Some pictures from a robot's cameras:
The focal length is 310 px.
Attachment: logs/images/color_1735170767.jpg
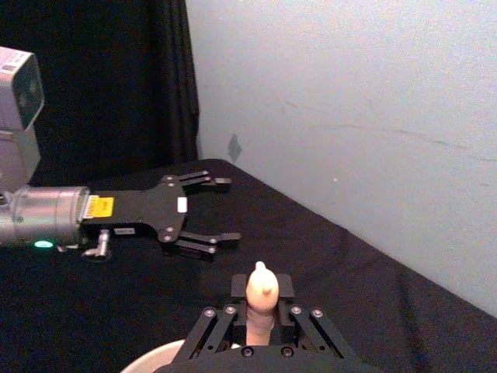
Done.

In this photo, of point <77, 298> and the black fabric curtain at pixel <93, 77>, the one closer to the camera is point <77, 298>.
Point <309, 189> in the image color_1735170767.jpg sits 57.1 cm from the camera.
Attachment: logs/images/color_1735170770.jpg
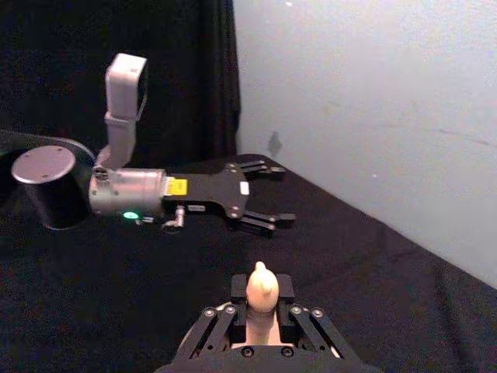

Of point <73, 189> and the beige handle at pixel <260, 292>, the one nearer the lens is the beige handle at pixel <260, 292>.
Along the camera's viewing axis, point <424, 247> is 47.8 cm out.
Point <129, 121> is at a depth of 26.3 cm.
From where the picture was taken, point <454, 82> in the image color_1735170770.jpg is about 39.0 cm away.
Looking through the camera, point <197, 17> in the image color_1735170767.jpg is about 77.4 cm away.
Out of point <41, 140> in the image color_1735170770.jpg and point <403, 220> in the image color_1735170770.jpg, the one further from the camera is point <403, 220> in the image color_1735170770.jpg.
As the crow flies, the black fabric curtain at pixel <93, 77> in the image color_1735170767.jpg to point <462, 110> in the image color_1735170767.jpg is 80.1 cm.
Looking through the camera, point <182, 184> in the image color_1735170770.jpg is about 35.5 cm away.
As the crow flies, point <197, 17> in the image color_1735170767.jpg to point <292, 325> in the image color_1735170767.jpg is 82.2 cm.
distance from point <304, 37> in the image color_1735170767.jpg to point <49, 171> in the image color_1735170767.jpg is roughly 71.4 cm
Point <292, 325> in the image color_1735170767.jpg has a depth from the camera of 13.0 cm.
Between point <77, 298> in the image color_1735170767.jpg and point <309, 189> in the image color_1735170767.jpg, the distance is 40.3 cm.
